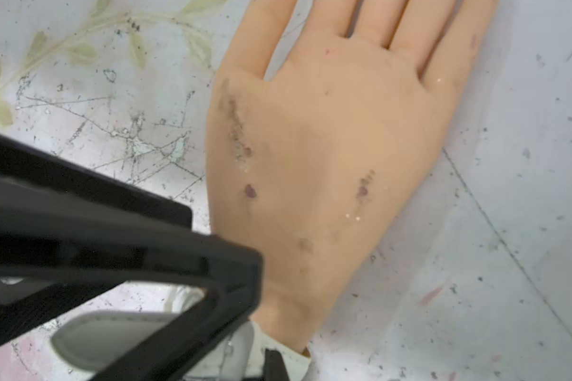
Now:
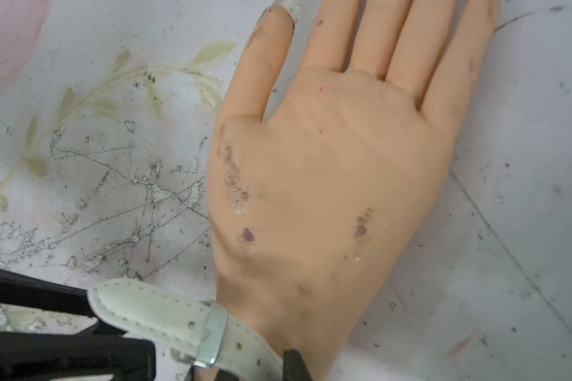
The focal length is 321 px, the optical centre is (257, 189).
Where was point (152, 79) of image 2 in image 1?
[137, 27]
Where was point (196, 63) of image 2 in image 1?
[185, 13]
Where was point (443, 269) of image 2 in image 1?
[421, 224]
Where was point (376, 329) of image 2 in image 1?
[356, 280]
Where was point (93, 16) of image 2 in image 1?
out of view
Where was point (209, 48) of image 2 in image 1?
out of view
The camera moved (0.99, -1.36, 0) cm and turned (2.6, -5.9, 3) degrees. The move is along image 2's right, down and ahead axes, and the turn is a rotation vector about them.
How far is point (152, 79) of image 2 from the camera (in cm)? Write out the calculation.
In image 1: (137, 27)
Lens distortion: small, but non-square pixels can throw off triangulation
Estimated depth: about 20.2 cm
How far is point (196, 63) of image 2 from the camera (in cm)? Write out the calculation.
In image 1: (185, 13)
Lens distortion: small, but non-square pixels can throw off triangulation
Estimated depth: about 18.8 cm
